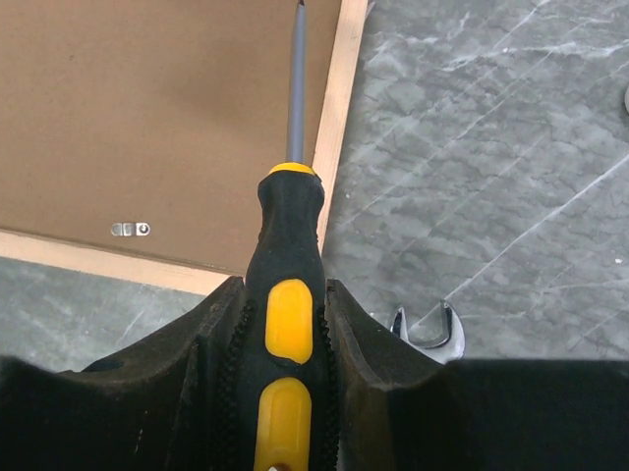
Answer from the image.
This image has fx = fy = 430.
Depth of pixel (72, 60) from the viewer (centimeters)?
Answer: 24.9cm.
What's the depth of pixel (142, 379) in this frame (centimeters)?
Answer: 5.9cm.
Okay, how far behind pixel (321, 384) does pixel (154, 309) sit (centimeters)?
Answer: 17.1cm.
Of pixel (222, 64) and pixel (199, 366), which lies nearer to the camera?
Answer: Pixel (199, 366).
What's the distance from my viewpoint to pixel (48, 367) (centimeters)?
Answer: 28.0cm.
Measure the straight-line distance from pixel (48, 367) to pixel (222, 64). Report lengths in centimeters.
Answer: 23.0cm.
